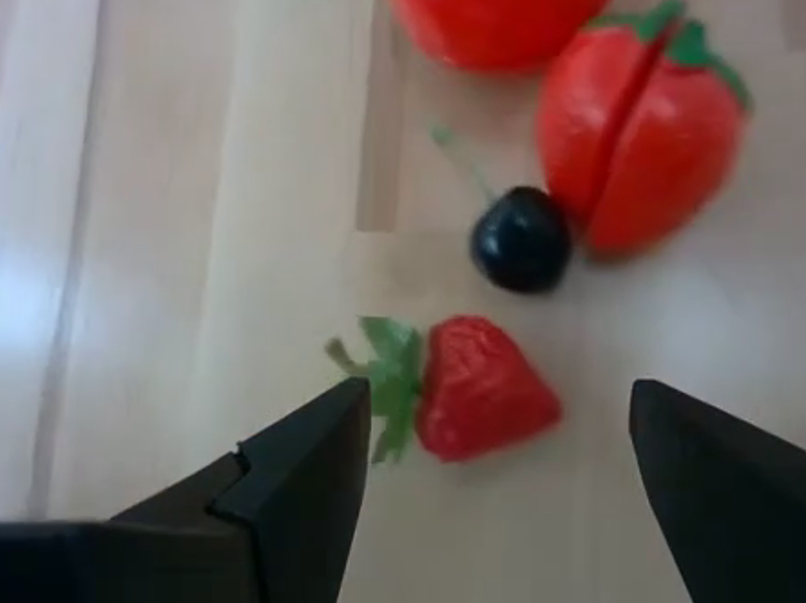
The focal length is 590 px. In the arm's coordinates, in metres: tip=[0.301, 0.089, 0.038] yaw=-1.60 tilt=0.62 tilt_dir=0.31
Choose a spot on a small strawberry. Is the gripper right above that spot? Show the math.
Small strawberry: at (471, 390)
Where the gripper would land: (514, 407)
Error right in the image ≈ -0.008 m
Error up in the image ≈ 0.003 m
Image right, in the arm's axes = (cos(yaw), sin(yaw)) = (cos(-1.60), sin(-1.60)) = (-0.029, -1.000)
Image up, in the arm's axes = (-sin(yaw), cos(yaw)) = (1.000, -0.029)
Move = error right × image right + error up × image up = -0.008 × (-0.029, -1.000) + 0.003 × (1.000, -0.029) = (0.003, 0.008) m
Target = tip + move = (0.301, 0.089) + (0.003, 0.008) = (0.304, 0.097) m
Length of the move = √(0.003² + 0.008²) = 0.009 m
Lined up (within 0.02 m)? 0.009 < 0.02, so yes
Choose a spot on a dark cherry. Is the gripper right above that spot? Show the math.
Dark cherry: at (520, 241)
Where the gripper would land: (514, 407)
Error right in the image ≈ 0.003 m
Error up in the image ≈ 0.035 m
Image right, in the arm's axes = (cos(yaw), sin(yaw)) = (cos(-1.60), sin(-1.60)) = (-0.029, -1.000)
Image up, in the arm's axes = (-sin(yaw), cos(yaw)) = (1.000, -0.029)
Move = error right × image right + error up × image up = 0.003 × (-0.029, -1.000) + 0.035 × (1.000, -0.029) = (0.035, -0.004) m
Target = tip + move = (0.301, 0.089) + (0.035, -0.004) = (0.336, 0.085) m
Length of the move = √(0.035² + (-0.004)²) = 0.035 m
Lined up (within 0.02 m)? 0.035 ≥ 0.02, so no
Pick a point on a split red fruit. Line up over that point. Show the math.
Split red fruit: at (640, 131)
Where the gripper would land: (514, 407)
Error right in the image ≈ 0.029 m
Error up in the image ≈ 0.049 m
Image right, in the arm's axes = (cos(yaw), sin(yaw)) = (cos(-1.60), sin(-1.60)) = (-0.029, -1.000)
Image up, in the arm's axes = (-sin(yaw), cos(yaw)) = (1.000, -0.029)
Move = error right × image right + error up × image up = 0.029 × (-0.029, -1.000) + 0.049 × (1.000, -0.029) = (0.048, -0.030) m
Target = tip + move = (0.301, 0.089) + (0.048, -0.030) = (0.349, 0.059) m
Length of the move = √(0.048² + (-0.030)²) = 0.057 m
Lined up to begin with (within 0.02 m)? 0.057 ≥ 0.02, so no
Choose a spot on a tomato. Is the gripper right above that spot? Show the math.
Tomato: at (497, 6)
Where the gripper would land: (514, 407)
Error right in the image ≈ 0.002 m
Error up in the image ≈ 0.083 m
Image right, in the arm's axes = (cos(yaw), sin(yaw)) = (cos(-1.60), sin(-1.60)) = (-0.029, -1.000)
Image up, in the arm's axes = (-sin(yaw), cos(yaw)) = (1.000, -0.029)
Move = error right × image right + error up × image up = 0.002 × (-0.029, -1.000) + 0.083 × (1.000, -0.029) = (0.083, -0.004) m
Target = tip + move = (0.301, 0.089) + (0.083, -0.004) = (0.384, 0.085) m
Length of the move = √(0.083² + (-0.004)²) = 0.083 m
Lined up (within 0.02 m)? 0.083 ≥ 0.02, so no
